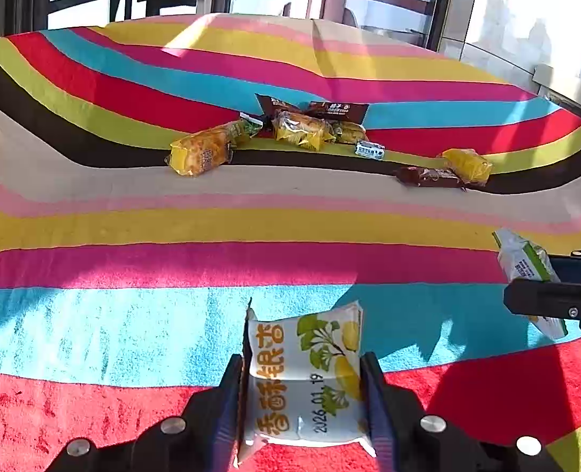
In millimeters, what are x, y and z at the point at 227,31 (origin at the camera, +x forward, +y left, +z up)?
(440, 101, 326)

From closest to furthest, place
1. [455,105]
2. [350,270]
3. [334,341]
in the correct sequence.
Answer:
[334,341] < [350,270] < [455,105]

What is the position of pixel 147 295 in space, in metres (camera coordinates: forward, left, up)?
(0.177, 0.084, -0.033)

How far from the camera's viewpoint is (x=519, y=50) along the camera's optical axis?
552mm

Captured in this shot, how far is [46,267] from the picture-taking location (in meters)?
0.184

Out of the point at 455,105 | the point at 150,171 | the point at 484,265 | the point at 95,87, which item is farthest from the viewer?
the point at 455,105

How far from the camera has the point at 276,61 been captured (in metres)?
0.464

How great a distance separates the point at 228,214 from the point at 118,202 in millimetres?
100

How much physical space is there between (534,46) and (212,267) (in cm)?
87.4

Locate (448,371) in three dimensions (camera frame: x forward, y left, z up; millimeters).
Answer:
(156, -88, -73)

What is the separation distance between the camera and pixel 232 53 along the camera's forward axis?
0.449 metres

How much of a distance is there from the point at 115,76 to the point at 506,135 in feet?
1.972

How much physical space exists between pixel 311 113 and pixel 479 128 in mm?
286

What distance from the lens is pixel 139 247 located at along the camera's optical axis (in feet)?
0.690

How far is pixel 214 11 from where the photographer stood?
59.0 centimetres

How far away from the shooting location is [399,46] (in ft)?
1.596

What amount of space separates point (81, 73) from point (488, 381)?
513 millimetres

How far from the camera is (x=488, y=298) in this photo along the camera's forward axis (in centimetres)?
20.9

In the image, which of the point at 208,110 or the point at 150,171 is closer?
the point at 150,171

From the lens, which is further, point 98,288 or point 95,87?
point 95,87

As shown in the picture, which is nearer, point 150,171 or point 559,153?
point 150,171

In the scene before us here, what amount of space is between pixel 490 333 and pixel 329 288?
0.372ft

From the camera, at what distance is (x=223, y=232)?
23.4 centimetres
